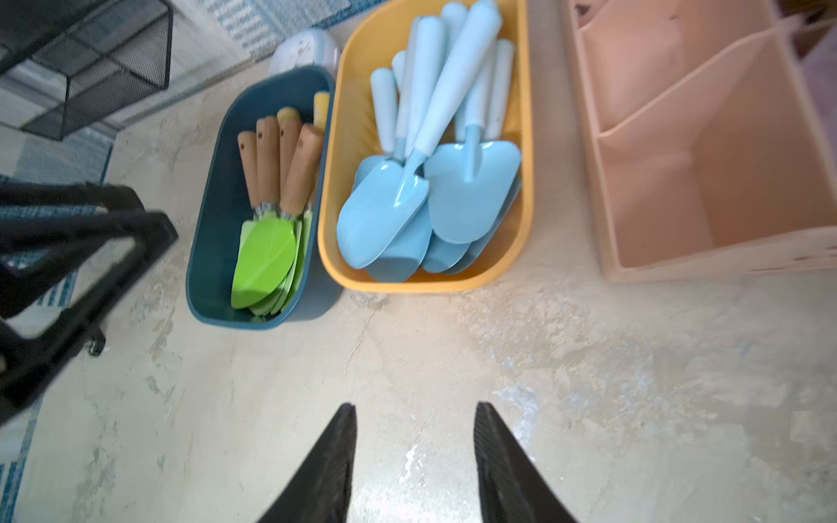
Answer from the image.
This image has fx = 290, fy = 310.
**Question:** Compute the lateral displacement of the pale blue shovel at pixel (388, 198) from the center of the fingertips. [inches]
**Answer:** 0.9 inches to the left, approximately.

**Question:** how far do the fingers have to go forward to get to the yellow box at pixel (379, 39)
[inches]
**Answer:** The yellow box at pixel (379, 39): 11.1 inches.

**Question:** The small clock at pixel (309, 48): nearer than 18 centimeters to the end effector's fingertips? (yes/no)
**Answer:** no

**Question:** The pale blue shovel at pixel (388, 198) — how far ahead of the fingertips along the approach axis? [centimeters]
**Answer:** Around 18.5 centimeters forward.

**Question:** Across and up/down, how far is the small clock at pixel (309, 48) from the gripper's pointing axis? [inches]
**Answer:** The gripper should go 5.2 inches to the left and 5.7 inches up.

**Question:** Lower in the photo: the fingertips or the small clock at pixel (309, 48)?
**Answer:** In the photo, the fingertips appear lower than the small clock at pixel (309, 48).

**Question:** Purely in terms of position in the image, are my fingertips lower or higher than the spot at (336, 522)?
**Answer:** In the image, the fingertips appear higher than the spot at (336, 522).

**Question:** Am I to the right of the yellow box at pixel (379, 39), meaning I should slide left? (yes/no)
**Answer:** yes

